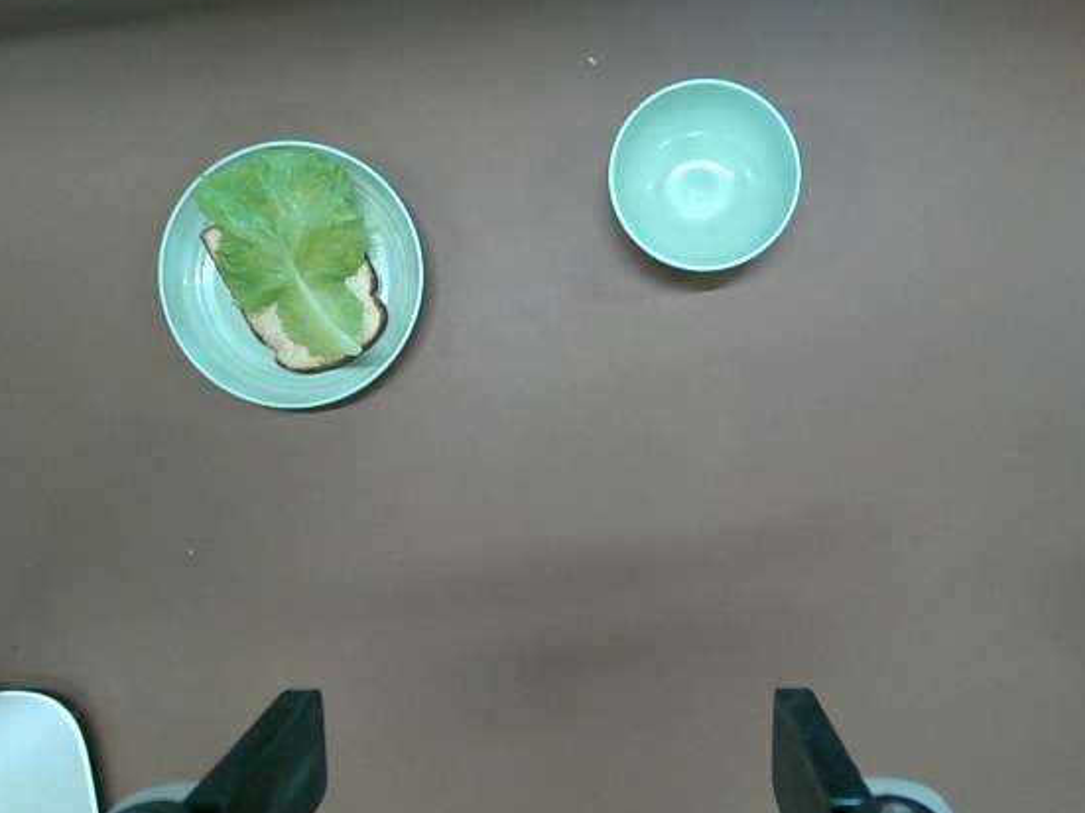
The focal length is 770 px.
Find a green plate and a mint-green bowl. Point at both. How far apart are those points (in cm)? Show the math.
Green plate: pixel (209, 329), depth ≈ 58.1 cm
Mint-green bowl: pixel (703, 154), depth ≈ 57.2 cm
Offset in the image plane ≈ 39.9 cm
Depth offset = 58.1 − 57.2 = 0.9 cm
Straight-line distance = √(offset in the image plane² + depth offset²) = √(39.9² + 0.9²) = 39.9 cm
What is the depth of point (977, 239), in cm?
58.7
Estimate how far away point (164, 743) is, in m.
0.605
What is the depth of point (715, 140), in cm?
56.6
